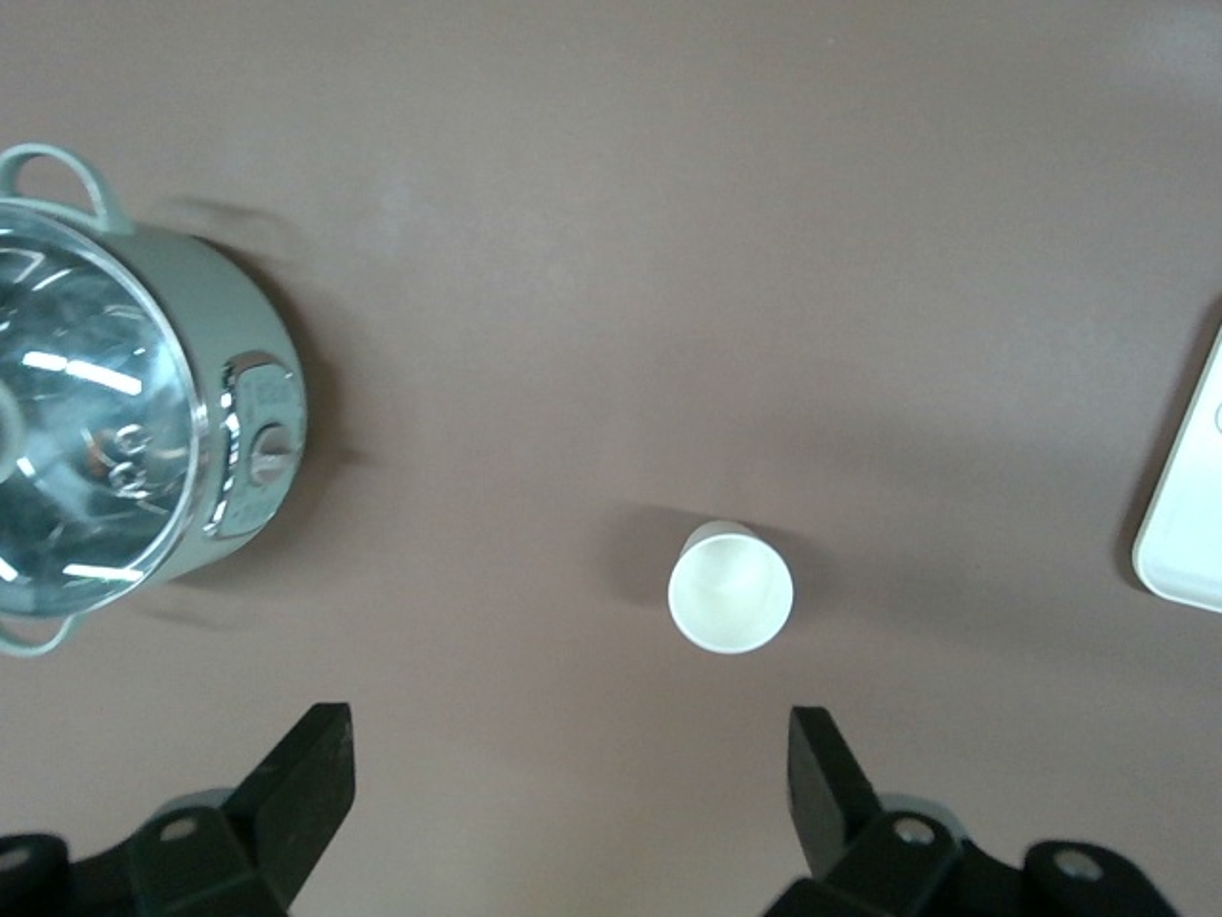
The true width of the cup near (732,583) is 7.6 cm.
